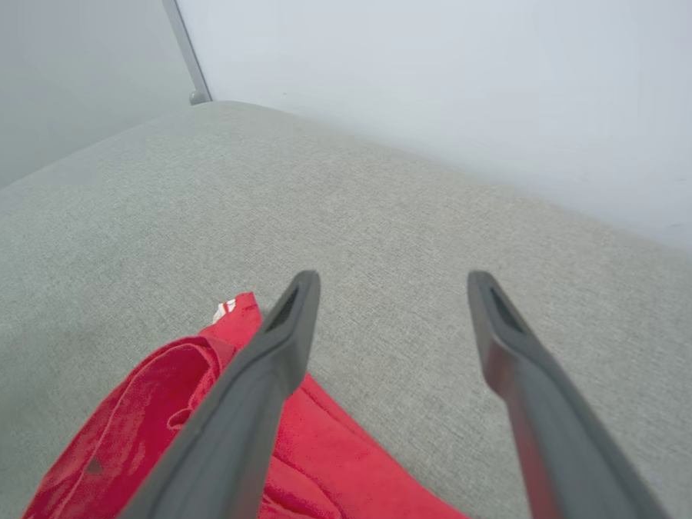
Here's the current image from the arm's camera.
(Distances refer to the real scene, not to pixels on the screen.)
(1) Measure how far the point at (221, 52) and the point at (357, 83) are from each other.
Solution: roughly 0.450 metres
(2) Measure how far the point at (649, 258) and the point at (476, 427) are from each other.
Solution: roughly 0.235 metres
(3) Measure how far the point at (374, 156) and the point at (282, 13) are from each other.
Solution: roughly 0.447 metres
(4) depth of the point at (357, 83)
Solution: roughly 0.692 metres
